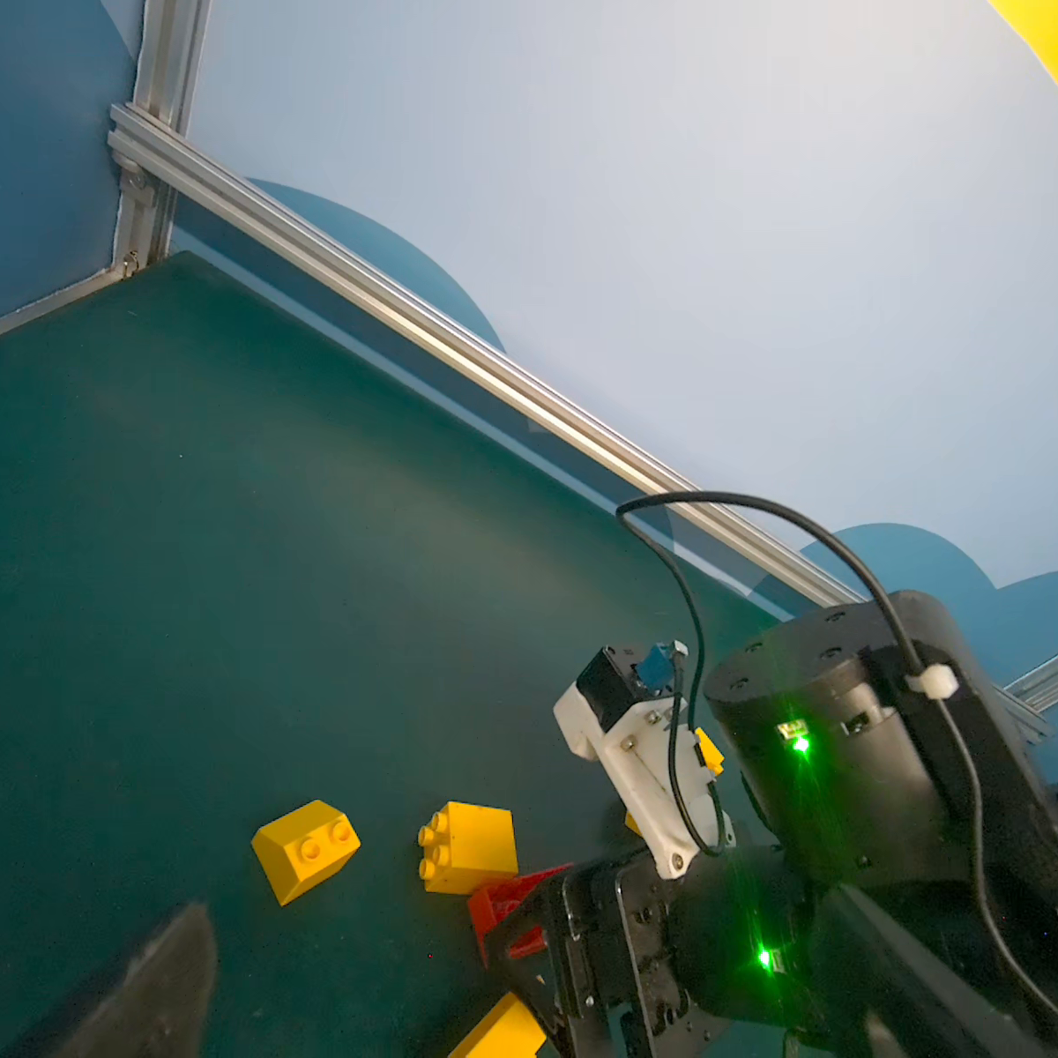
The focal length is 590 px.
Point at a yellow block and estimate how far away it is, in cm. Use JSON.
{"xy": [302, 846], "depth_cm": 25.2}
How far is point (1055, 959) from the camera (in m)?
0.138
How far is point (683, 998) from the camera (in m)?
0.208
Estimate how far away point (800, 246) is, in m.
0.540
